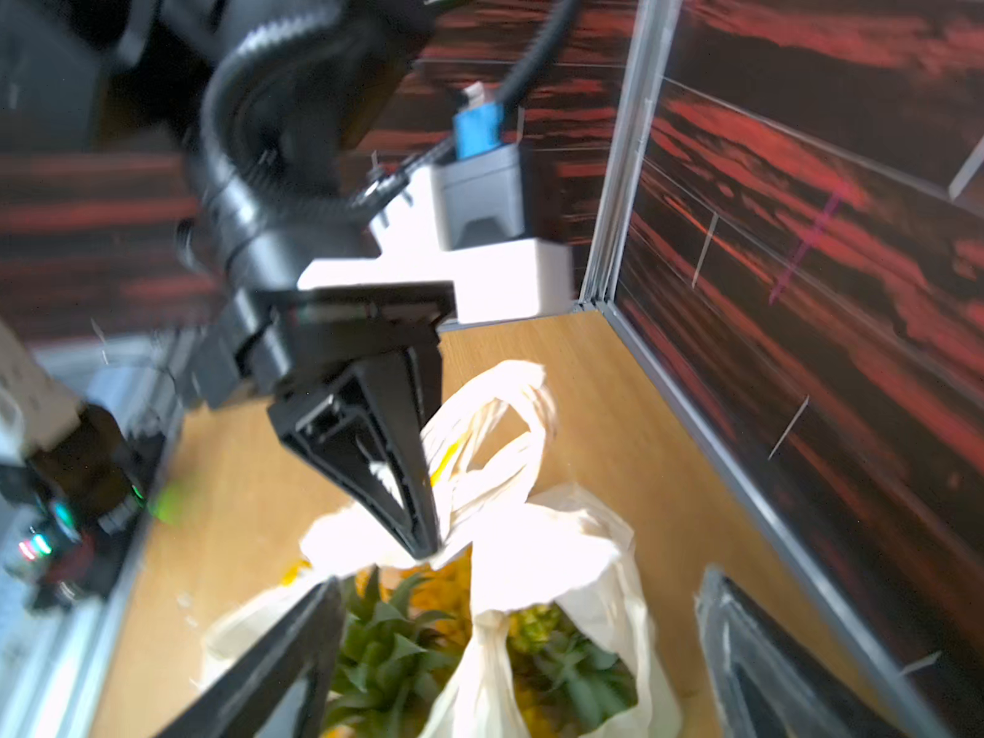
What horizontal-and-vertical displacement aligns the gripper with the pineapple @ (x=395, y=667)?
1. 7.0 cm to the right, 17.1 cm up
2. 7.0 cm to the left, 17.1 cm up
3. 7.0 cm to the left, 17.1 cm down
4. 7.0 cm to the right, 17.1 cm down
3
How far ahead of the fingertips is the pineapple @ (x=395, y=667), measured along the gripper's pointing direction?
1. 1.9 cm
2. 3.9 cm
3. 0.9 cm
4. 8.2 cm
4
